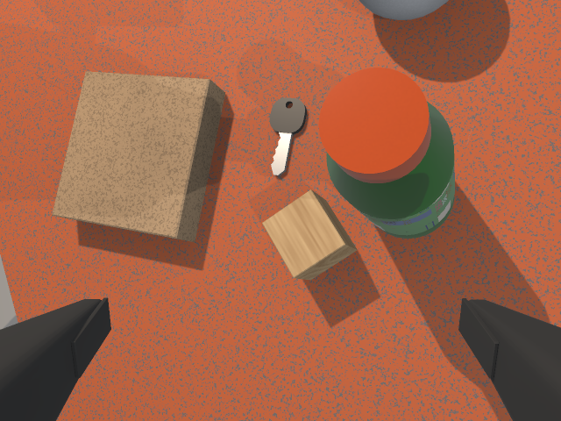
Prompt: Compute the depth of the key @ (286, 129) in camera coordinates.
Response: 263mm

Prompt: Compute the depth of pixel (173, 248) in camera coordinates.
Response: 277mm

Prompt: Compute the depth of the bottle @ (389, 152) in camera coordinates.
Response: 135mm

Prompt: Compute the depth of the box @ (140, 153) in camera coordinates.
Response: 269mm

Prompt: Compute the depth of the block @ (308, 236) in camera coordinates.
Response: 223mm

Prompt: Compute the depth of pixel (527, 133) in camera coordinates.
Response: 227mm

